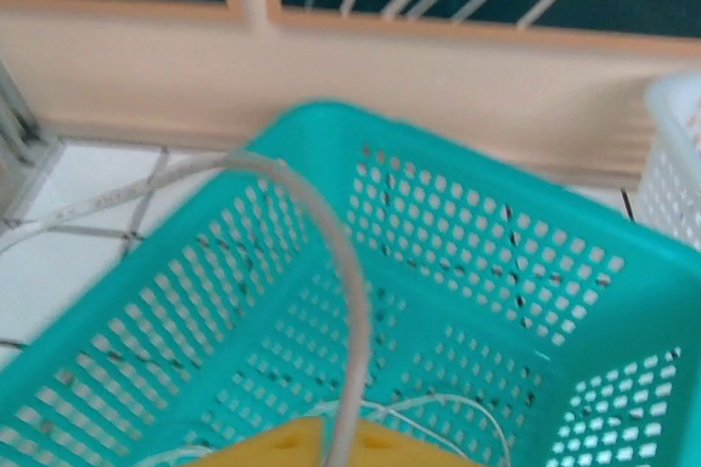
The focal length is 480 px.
Relative to my fingertips, how far to the side is the teal basket located at (522, 300)? In inches, please. Format: JSON Positive means right. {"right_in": 5.0}
how far do I still have to push forward to be even with the white basket located at (676, 197)
In inches, please. Format: JSON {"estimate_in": 8.9}
Depth of the teal basket located at (522, 300) from the viewer? In inches, please. Format: JSON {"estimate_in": 12.4}
gripper has to go right for the white basket located at (676, 197)? Format: JSON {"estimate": true}
